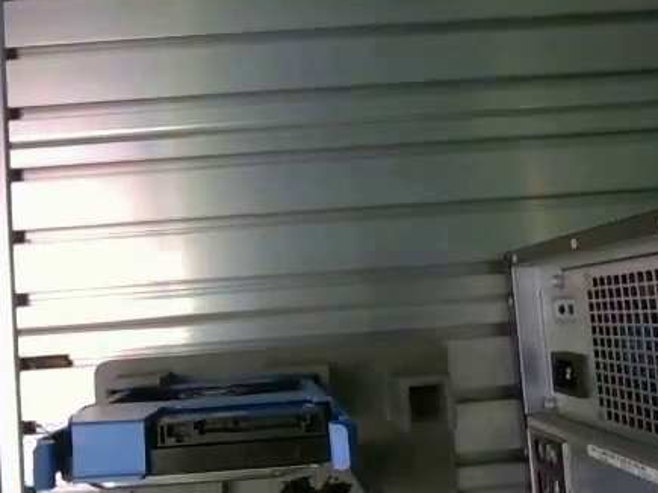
Prompt: Distance, point (536, 324) to the ribbed metal counter near (248, 139)? Measure in inches. A rough figure will do. Tell me briefly.
Response: Somewhere around 8 inches.

Prompt: From the camera's point of view, which is nearer: the perforated steel computer case near (642, 366) or the disk near (195, 434)? Tell me briefly.
Response: That's the disk.

Prompt: How far away does the ribbed metal counter near (248, 139) sit from the point where this was shot? Measure in inches. A rough figure will do. Tell me briefly.
Response: It's 15 inches away.

Prompt: Could you work out the distance between point (443, 203) and the pale grey moulded holder near (392, 366)? Measure in inches. A rough figure will do. Tell me briefly.
Response: About 4 inches apart.

Prompt: How far off is point (519, 347) from whoever took this picture? Measure in inches. A rough figure will do. Tell me briefly.
Response: Point (519, 347) sits about 15 inches away.

Prompt: Depth estimate for the pale grey moulded holder near (392, 366), please. Measure in inches. A rough figure will do. Tell me briefly.
Response: The camera is 15 inches from the pale grey moulded holder near (392, 366).

